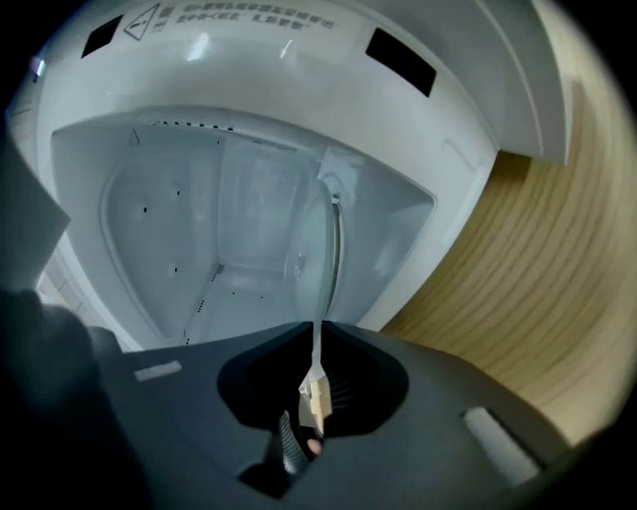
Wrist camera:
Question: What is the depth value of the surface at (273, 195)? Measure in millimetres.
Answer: 274

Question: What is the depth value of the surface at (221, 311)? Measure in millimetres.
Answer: 261

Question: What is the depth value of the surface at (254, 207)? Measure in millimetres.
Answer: 280

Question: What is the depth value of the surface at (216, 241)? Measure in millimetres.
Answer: 296

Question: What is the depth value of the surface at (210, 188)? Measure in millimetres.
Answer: 220

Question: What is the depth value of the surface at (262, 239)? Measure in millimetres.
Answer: 324

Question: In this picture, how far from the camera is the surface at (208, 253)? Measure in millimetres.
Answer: 280

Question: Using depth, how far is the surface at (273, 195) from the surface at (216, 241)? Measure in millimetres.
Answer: 164

